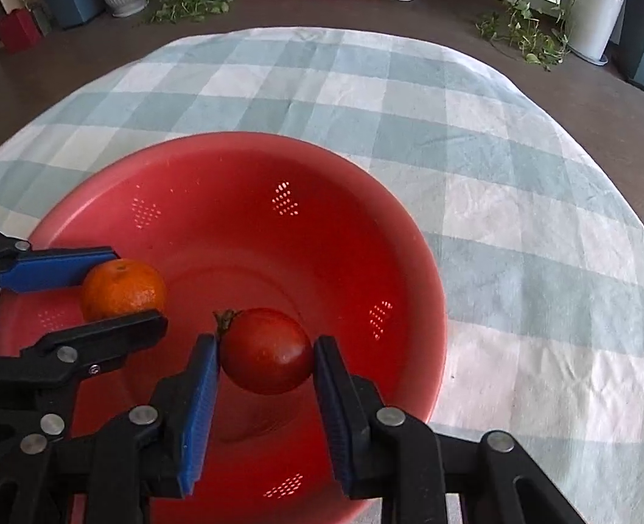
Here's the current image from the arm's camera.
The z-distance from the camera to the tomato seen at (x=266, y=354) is 4.3 inches.
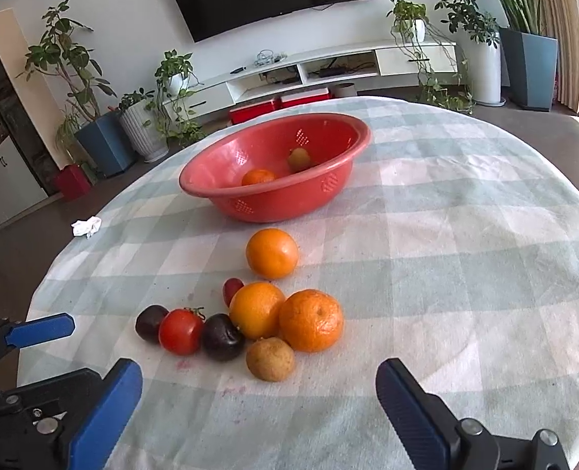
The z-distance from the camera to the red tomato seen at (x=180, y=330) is 7.5 inches.
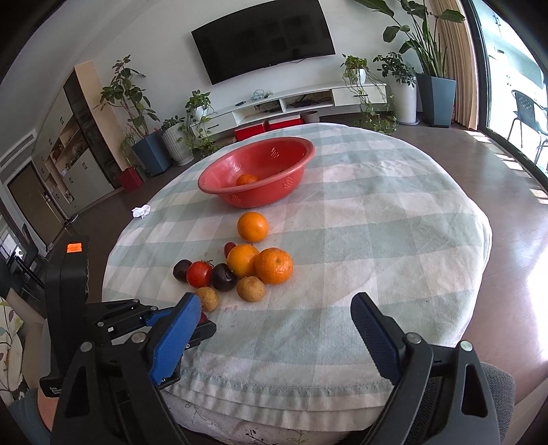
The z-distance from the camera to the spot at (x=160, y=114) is 79.9 inches.
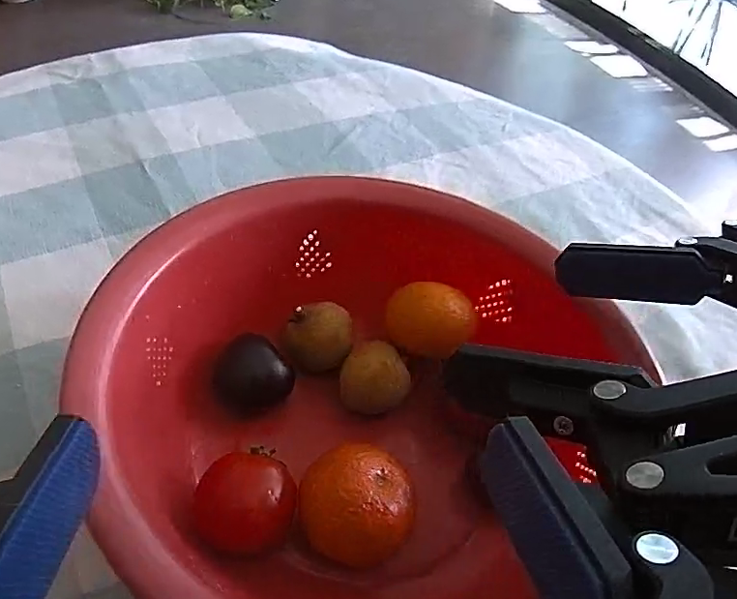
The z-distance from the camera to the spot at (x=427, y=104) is 16.5 inches.
